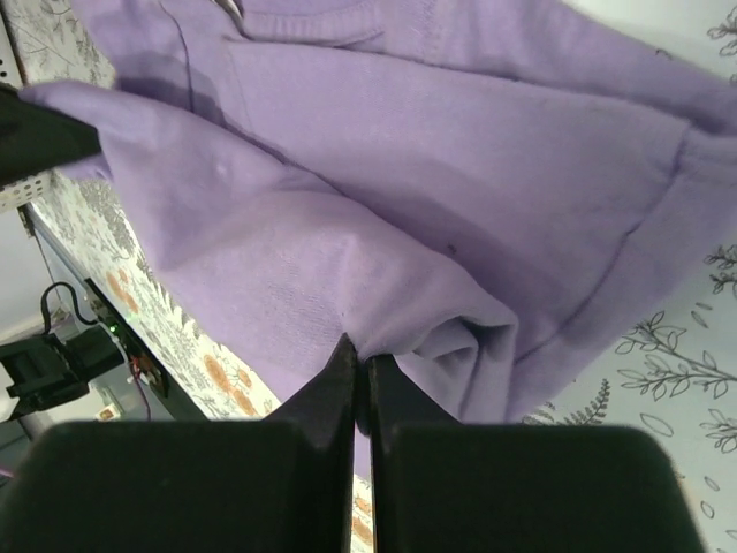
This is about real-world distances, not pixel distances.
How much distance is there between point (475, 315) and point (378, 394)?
5.6cm

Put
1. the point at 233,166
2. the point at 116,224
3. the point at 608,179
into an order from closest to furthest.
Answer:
the point at 608,179, the point at 233,166, the point at 116,224

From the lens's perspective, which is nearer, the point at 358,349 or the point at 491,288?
the point at 358,349

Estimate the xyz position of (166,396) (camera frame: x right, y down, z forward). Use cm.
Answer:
(-26.6, 15.1, 59.1)

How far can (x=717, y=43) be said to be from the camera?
0.330 feet

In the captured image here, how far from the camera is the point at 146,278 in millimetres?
443

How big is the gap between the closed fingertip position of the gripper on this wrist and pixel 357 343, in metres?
0.021

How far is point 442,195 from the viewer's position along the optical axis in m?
0.164

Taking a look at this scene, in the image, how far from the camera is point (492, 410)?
161 millimetres

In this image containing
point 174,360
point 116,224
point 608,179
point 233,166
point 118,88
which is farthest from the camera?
point 174,360

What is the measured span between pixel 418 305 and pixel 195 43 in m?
0.182

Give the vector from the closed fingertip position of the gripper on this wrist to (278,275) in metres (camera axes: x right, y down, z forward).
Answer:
(-0.034, -0.021, 0.026)

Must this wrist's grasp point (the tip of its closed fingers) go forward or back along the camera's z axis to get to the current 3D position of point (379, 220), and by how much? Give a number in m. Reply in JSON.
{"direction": "forward", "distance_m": 0.022}

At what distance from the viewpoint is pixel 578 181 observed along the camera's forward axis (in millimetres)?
129

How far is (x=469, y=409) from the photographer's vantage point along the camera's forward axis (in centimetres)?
15.8

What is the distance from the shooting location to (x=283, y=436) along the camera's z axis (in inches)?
1.36

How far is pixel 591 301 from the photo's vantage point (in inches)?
5.57

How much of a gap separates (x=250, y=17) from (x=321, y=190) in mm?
80

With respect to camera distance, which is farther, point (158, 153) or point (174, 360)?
point (174, 360)

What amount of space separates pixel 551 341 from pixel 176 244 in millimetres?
178

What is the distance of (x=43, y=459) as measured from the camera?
3.2 cm

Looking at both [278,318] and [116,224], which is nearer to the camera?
[278,318]

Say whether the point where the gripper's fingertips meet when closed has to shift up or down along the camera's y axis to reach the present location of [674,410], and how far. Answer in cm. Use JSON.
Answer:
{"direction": "down", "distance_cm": 2.2}

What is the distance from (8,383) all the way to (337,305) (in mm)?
516

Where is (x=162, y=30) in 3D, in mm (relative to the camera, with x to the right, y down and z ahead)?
(-106, -129, 230)

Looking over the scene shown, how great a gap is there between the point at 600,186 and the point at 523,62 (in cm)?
4.1

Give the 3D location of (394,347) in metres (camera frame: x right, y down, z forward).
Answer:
(0.007, 0.018, 0.123)
